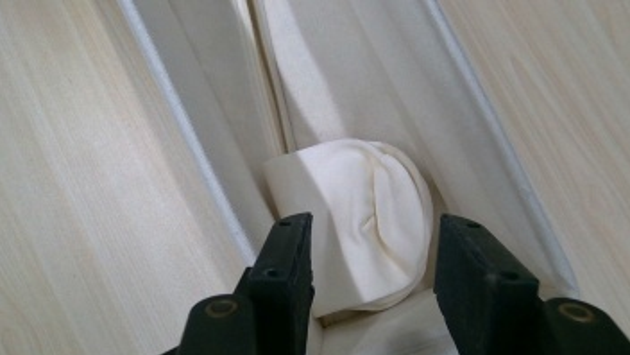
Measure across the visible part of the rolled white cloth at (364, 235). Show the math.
Actual size ≈ 8.9 cm
Edges: (331, 139), (389, 305)
Size in pixels = √((389 − 331)² + (305 − 139)²) = 176 px
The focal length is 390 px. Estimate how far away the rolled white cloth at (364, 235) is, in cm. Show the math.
Depth = focal length × actual size / size in pixels = 390 × 8.9 / 176 = 19.7 cm
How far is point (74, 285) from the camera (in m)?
0.233
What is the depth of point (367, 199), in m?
0.193
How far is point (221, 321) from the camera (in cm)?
6.6
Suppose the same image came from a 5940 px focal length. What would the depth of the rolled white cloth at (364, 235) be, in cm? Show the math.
Depth = focal length × actual size / size in pixels = 5940 × 8.9 / 176 = 300.4 cm
